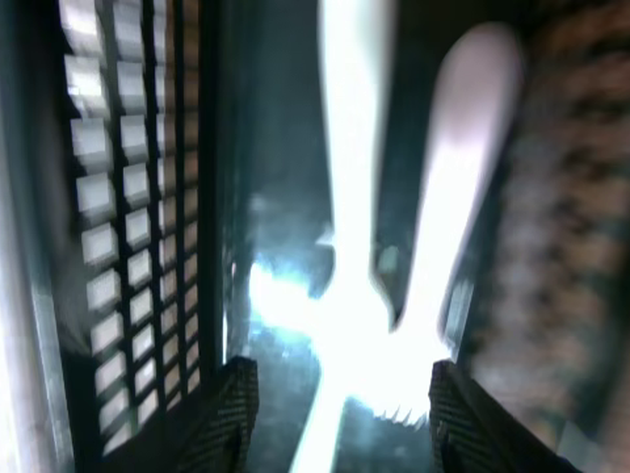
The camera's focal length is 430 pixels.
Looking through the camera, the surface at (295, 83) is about 15.0 centimeters away.
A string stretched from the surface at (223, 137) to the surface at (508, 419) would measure 13.0 centimeters.
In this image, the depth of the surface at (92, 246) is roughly 10.6 centimeters.
